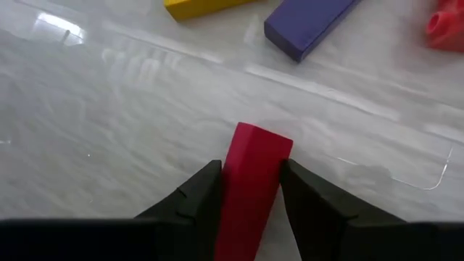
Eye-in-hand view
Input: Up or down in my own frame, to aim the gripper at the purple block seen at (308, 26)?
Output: Up.
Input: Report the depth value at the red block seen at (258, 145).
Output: 0.097 meters.
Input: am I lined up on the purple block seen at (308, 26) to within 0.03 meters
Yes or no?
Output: No.
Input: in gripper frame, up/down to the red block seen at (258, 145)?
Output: Up 0.016 meters.
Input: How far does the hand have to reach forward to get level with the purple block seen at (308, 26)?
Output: 0.014 meters.
